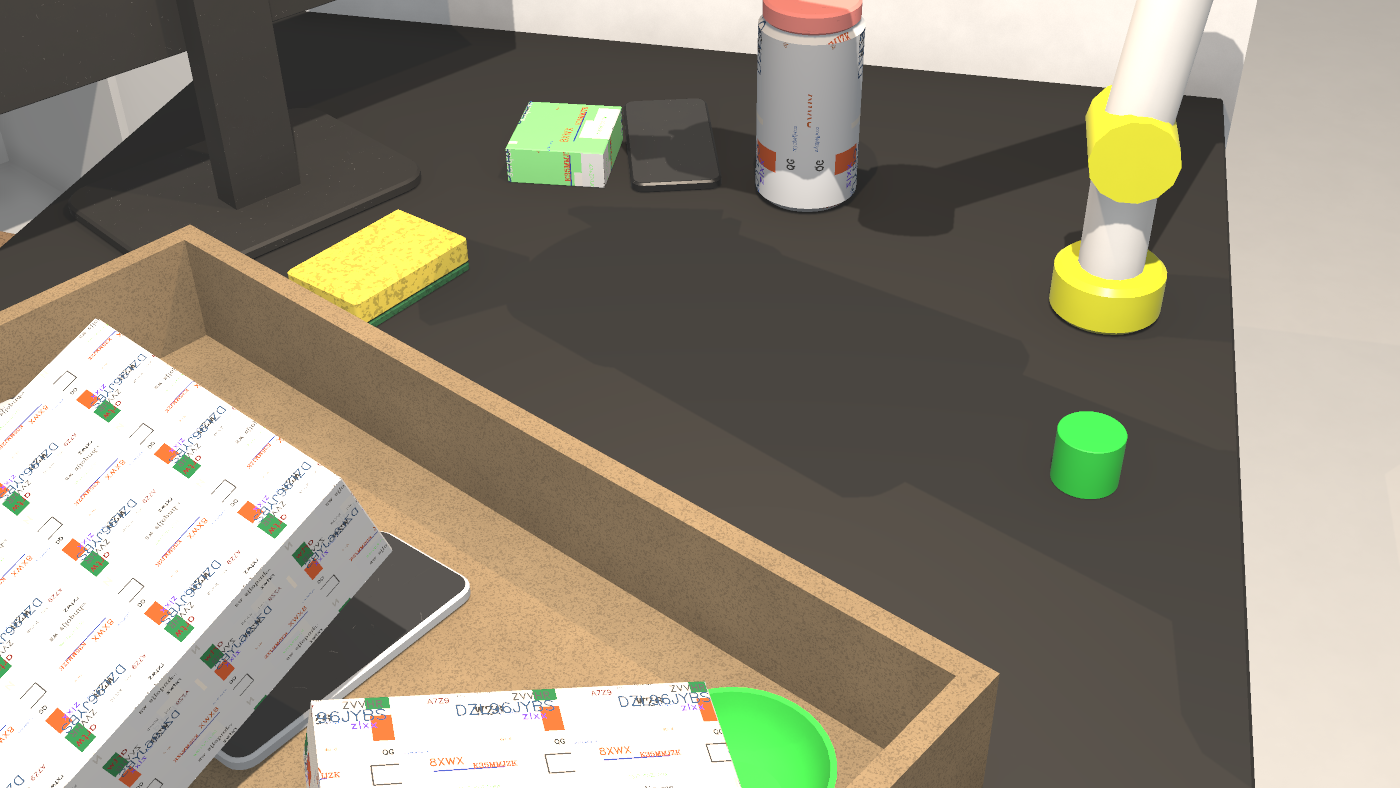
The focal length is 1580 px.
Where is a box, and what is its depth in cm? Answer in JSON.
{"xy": [565, 144], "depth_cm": 118.9}
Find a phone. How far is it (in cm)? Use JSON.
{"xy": [671, 145], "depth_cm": 123.2}
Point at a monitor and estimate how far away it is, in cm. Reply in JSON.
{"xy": [237, 113], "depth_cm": 111.9}
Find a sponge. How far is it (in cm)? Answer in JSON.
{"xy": [384, 266], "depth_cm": 105.7}
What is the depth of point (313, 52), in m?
1.396
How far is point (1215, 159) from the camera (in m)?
1.225
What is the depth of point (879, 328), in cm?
104.1
